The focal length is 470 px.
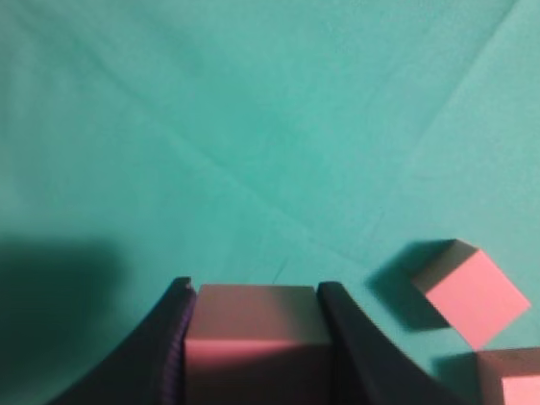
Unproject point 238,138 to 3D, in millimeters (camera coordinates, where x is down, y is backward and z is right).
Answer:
(-32, -230, -15)

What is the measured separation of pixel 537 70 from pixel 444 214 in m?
0.078

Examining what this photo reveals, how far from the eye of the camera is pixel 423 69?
22.2 centimetres

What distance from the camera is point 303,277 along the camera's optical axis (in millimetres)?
231

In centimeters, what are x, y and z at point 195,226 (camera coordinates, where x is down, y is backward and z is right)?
(1.2, -23.3, -3.7)

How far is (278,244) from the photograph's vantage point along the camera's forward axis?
23.1 centimetres

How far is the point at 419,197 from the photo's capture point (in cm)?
22.4

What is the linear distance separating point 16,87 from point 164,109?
0.259 ft

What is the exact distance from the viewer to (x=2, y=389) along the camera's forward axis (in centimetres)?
24.3

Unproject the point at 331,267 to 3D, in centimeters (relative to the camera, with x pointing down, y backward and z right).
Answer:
(3.1, -23.0, 2.9)

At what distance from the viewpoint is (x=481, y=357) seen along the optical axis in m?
0.222

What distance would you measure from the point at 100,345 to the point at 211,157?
0.109 metres

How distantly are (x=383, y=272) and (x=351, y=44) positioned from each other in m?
0.110

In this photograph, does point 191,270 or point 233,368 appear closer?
point 233,368

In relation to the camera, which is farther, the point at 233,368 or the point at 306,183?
the point at 306,183

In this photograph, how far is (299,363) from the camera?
9.8cm

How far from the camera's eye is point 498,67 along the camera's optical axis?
8.61 inches

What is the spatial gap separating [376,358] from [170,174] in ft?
0.555

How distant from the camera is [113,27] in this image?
0.234m

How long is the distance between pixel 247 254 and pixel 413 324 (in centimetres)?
8.4

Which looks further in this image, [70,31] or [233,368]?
[70,31]
